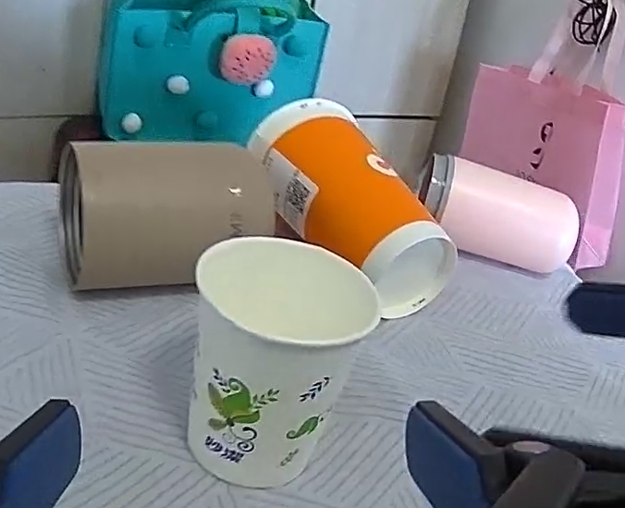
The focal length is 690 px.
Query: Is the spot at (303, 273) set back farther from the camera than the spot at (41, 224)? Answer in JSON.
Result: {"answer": false}
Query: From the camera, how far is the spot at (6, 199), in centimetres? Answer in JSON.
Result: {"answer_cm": 39.5}
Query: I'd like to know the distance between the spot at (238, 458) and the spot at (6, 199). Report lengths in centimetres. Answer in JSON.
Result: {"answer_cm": 24.4}
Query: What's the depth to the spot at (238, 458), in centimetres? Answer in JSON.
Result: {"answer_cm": 24.8}
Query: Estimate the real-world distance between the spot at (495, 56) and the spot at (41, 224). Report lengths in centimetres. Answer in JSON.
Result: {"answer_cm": 105.1}
